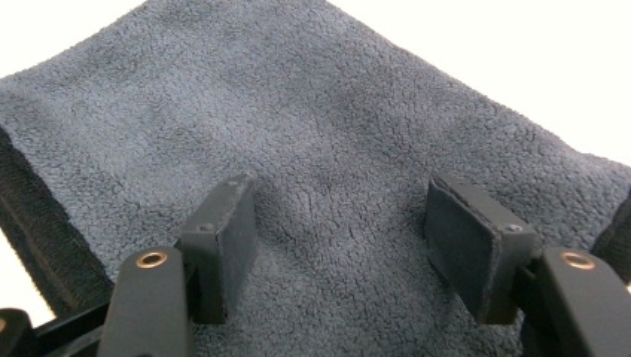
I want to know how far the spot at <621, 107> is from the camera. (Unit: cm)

14.9 cm

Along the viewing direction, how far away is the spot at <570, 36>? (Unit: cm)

17.3 cm

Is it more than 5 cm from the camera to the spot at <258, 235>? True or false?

True

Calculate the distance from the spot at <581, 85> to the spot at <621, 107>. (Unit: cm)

1.9 cm

